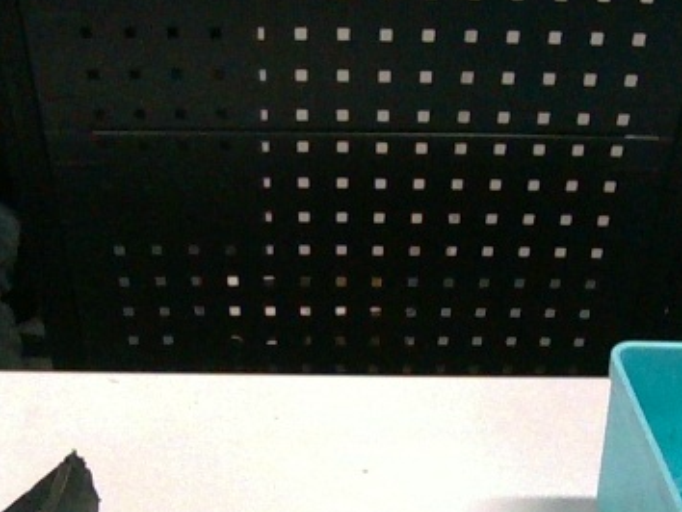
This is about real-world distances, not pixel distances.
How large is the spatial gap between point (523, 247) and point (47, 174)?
471 millimetres

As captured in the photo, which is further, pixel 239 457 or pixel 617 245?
pixel 617 245

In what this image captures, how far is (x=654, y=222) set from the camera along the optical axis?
0.78 meters

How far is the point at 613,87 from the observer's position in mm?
719

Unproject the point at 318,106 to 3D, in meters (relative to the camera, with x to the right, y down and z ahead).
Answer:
(-0.020, -0.135, 0.724)

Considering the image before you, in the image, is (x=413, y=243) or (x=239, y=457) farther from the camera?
(x=413, y=243)

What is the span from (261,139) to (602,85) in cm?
31.6

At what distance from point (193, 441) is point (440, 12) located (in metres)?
0.42

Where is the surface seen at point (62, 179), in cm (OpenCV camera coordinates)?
(-26.6, -7.2, 75.5)

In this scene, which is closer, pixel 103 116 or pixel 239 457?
pixel 239 457

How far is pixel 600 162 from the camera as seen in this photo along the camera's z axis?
0.75 meters

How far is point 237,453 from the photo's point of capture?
46.5cm

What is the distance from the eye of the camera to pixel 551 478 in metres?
0.45

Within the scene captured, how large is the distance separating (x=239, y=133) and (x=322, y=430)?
0.34m

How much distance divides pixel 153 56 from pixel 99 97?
0.07 metres

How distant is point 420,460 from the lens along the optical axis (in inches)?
18.08

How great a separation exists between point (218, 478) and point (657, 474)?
24.6 cm

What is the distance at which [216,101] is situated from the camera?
720 mm

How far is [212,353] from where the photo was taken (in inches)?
32.85

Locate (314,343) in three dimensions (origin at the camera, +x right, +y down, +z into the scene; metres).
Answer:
(-0.028, 0.096, 0.838)

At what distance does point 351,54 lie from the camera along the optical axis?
0.70 m
